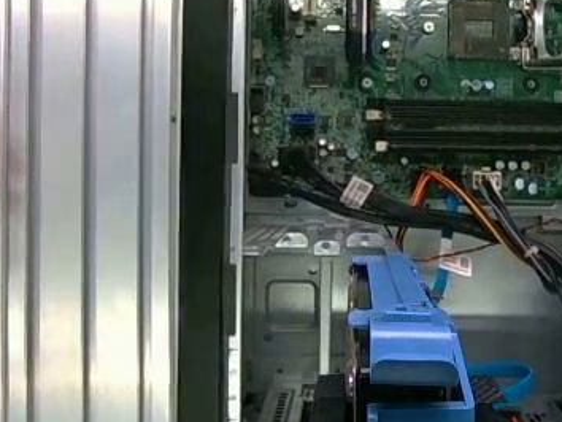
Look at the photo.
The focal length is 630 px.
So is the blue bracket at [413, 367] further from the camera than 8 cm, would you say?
Yep.
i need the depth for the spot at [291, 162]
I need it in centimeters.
38.5 cm.
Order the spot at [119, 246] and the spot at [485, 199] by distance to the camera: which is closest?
The spot at [485, 199].
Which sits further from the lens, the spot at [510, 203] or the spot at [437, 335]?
The spot at [510, 203].
